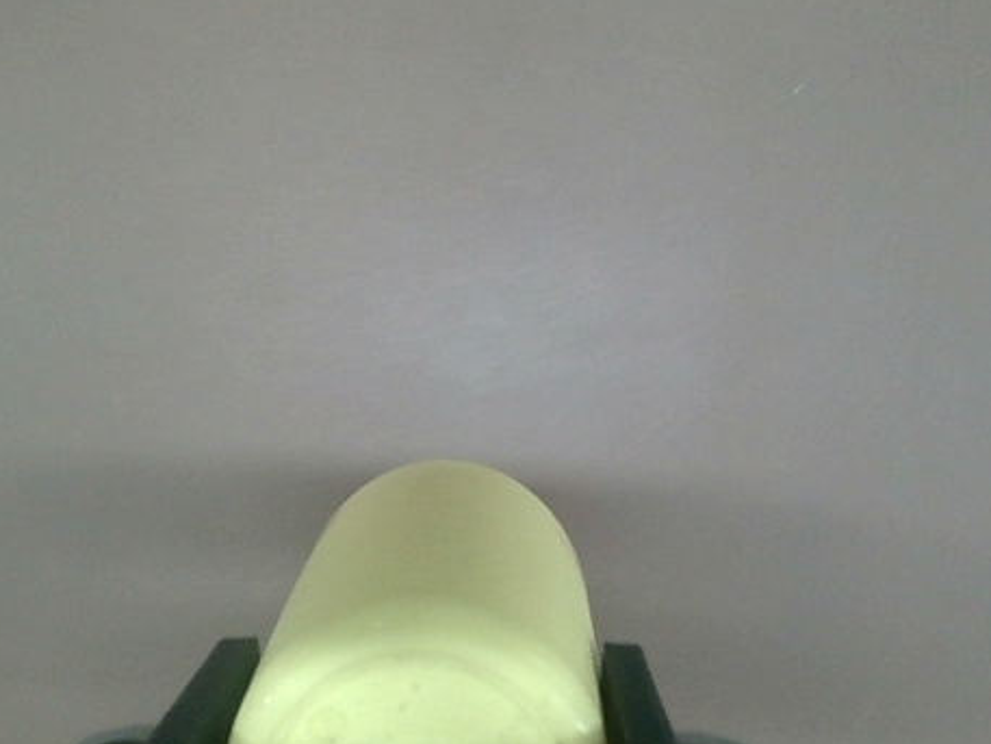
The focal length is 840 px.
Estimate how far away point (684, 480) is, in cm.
30.9
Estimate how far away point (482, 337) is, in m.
0.31
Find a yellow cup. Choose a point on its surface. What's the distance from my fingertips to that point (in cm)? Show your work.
Where the fingertips would meet: at (436, 682), depth ~ 16.4 cm
Yellow cup: at (421, 736), depth ~ 12.7 cm
Forward = object depth - fingertip depth = 12.7 - 16.4 = -3.7 cm
Right of the fingertips ~ 0.0 cm
Down from the fingertips ~ -0.5 cm
Straight-line distance = sqrt(forward**2 + right**2 + down**2) = sqrt((-3.7)**2 + 0.0**2 + (-0.5)**2) = 3.7 cm
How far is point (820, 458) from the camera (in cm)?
31.0
